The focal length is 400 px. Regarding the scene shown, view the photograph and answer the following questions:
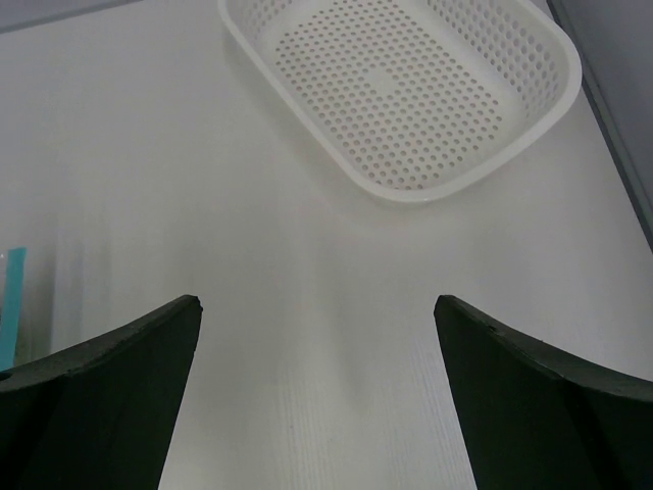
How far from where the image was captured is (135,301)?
1.395 ft

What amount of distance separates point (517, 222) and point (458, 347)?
31.8 cm

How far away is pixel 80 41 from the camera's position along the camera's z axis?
54.2cm

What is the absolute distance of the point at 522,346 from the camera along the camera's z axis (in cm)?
9.6

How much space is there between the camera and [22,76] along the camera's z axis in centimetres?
53.6

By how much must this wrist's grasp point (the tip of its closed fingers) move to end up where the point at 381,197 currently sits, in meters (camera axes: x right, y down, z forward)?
(0.049, -0.062, 0.183)

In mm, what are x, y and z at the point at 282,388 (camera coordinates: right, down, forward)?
(-42, 134, 382)

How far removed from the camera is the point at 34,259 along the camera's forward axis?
454 mm

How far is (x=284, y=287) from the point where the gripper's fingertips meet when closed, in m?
0.27

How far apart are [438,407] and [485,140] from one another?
276mm

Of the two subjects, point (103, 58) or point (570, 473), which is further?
point (103, 58)

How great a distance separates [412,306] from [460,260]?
2.62 inches

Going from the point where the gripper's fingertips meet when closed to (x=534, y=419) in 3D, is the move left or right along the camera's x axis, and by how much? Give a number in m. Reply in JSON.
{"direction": "right", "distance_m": 0.046}

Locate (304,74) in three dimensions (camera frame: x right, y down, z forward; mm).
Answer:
(-26, -208, 475)

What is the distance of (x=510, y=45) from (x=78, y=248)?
1.692 feet

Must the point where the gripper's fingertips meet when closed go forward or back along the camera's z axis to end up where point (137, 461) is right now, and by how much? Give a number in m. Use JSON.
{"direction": "back", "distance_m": 0.050}

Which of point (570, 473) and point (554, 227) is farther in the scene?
point (554, 227)

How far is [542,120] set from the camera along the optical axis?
0.34 meters

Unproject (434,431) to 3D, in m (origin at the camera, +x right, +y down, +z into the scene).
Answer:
(0.096, 0.164, 0.356)

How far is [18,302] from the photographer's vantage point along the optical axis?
36.2 cm

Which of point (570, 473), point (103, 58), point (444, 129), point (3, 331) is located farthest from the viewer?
point (103, 58)

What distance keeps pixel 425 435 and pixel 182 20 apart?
576 mm

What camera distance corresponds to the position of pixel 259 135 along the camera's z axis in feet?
1.52

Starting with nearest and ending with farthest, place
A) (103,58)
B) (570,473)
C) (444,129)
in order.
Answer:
1. (570,473)
2. (444,129)
3. (103,58)

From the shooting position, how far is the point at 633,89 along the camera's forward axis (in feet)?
1.34

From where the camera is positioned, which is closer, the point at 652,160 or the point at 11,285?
the point at 11,285

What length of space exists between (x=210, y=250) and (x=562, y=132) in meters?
0.40
